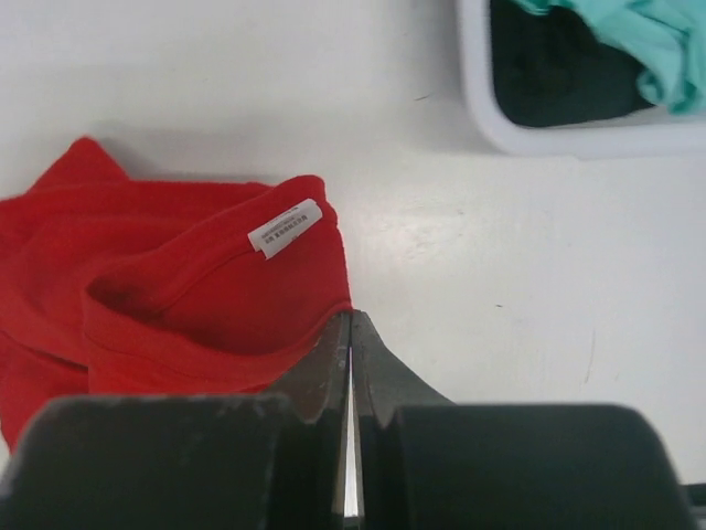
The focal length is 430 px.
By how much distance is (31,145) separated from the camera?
29.8cm

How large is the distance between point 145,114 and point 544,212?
0.31 m

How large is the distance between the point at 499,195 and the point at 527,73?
0.12 metres

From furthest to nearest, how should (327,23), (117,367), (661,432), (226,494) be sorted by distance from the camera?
(661,432), (327,23), (117,367), (226,494)

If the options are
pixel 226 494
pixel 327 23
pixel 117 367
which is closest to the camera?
pixel 226 494

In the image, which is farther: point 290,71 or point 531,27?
point 290,71

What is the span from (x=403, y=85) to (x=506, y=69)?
4.11 inches

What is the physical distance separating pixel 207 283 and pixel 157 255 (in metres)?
0.03

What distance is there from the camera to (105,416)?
1.30 inches

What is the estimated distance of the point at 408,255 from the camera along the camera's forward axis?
13.23 inches

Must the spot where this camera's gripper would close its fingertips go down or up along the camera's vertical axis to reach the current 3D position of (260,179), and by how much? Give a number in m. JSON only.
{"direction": "up", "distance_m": 0.085}

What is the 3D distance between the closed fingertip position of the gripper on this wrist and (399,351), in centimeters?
20.9

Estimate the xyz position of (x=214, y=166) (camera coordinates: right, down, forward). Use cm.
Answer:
(-10.1, -7.6, 31.2)

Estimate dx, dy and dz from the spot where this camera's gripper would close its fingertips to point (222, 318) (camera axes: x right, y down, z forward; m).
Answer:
(-0.067, 0.007, 0.074)

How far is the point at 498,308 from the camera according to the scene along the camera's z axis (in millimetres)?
350

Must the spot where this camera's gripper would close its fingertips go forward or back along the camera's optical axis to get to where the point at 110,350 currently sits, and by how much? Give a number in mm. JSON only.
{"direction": "forward", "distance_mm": 66}

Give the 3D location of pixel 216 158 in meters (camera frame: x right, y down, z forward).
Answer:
(-0.100, -0.081, 0.311)

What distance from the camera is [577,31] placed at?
9.42 inches

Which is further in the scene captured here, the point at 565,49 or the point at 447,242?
the point at 447,242

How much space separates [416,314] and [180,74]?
9.74 inches

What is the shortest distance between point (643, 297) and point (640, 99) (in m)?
0.17

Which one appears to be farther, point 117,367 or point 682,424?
point 682,424

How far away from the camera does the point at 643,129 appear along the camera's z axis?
236mm

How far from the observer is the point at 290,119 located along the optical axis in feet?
1.02

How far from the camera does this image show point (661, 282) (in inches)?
14.18

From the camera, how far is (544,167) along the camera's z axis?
335 millimetres

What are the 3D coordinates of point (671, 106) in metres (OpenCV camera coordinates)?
(0.198, -0.103, 0.266)
